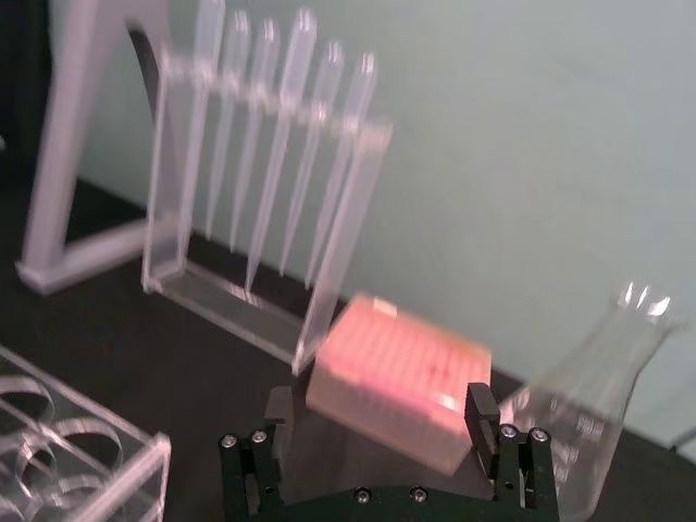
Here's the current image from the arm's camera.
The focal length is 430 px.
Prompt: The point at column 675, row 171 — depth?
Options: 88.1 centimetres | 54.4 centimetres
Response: 54.4 centimetres

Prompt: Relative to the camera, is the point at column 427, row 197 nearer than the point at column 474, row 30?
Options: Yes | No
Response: No

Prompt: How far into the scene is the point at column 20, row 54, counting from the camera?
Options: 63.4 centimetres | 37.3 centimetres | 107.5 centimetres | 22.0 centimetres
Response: 63.4 centimetres

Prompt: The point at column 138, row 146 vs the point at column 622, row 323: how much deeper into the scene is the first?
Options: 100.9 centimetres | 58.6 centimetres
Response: 58.6 centimetres

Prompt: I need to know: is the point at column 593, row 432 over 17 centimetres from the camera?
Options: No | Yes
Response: Yes

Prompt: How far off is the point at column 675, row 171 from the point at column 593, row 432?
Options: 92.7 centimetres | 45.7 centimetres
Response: 45.7 centimetres

